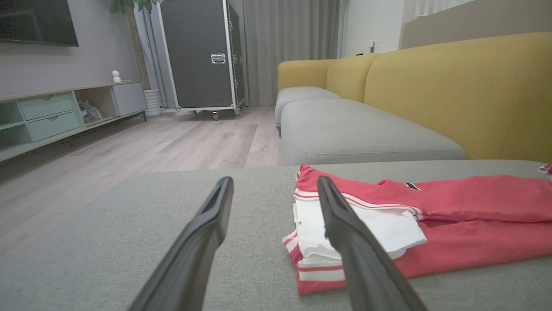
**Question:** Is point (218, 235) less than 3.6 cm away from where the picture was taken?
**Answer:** No.

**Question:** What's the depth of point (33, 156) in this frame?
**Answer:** 161.8 cm.

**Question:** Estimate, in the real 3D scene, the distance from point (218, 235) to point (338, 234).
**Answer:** 4.7 cm.

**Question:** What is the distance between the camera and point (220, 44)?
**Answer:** 237.1 cm.

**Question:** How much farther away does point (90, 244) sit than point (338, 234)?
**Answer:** 17.1 cm.

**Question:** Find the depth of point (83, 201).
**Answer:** 102.3 cm.

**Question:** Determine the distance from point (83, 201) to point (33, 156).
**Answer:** 117.9 cm.

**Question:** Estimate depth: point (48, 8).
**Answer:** 173.2 cm.

